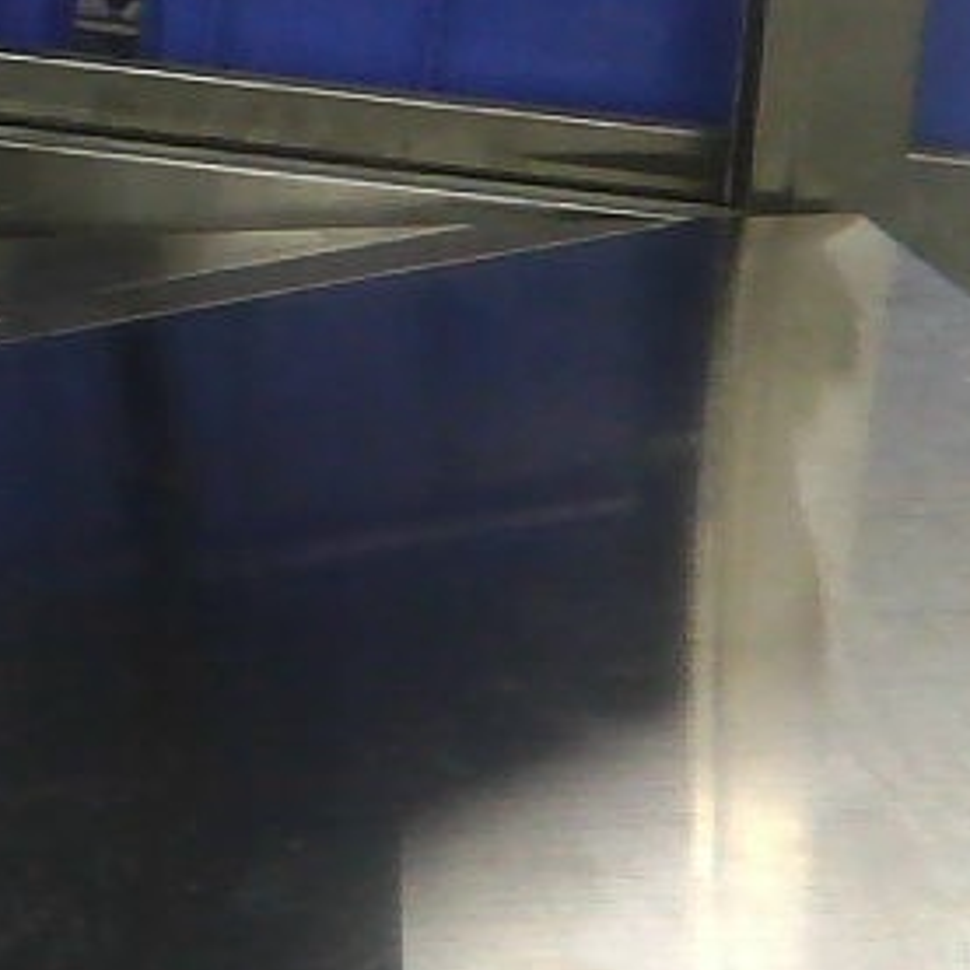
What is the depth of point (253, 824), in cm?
33.1
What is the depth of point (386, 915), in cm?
30.4
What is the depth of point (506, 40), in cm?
78.8
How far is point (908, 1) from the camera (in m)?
0.711
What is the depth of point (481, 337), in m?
0.842
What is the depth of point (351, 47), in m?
0.790
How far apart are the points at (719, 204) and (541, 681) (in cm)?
45.7
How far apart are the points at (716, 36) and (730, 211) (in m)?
0.083
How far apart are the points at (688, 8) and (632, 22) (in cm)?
2.6
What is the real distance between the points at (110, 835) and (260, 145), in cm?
49.5
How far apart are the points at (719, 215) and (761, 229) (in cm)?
3.5
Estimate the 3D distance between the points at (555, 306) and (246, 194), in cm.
17.6
